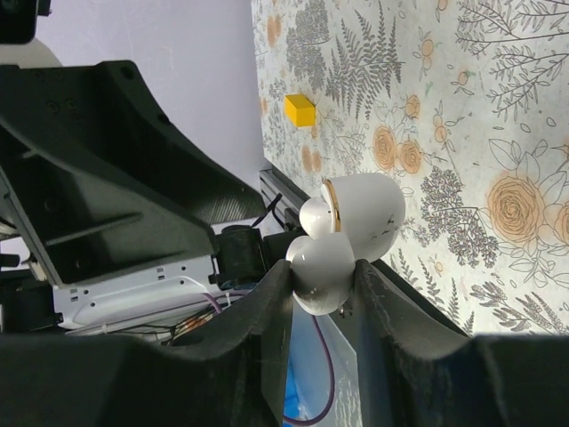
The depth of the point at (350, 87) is 38cm.
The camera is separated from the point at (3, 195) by 19cm.
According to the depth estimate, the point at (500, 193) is 22cm from the camera.
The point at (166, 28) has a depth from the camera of 71cm.
